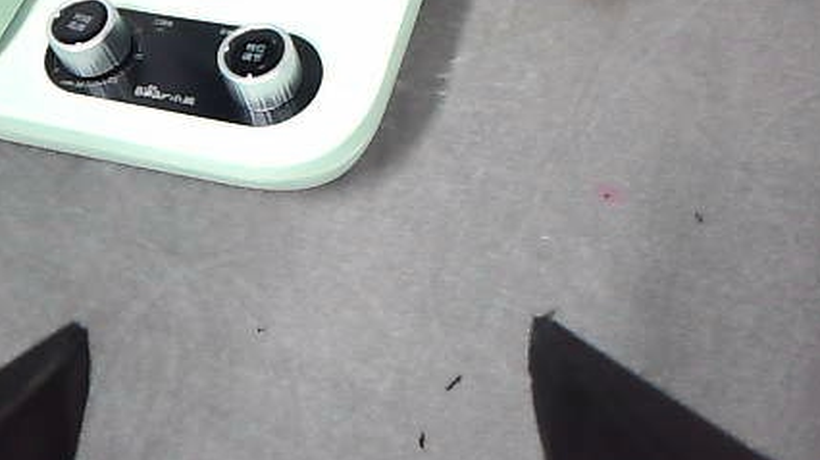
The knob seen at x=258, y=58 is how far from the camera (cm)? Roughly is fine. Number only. 36
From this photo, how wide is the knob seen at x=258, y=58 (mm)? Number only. 35
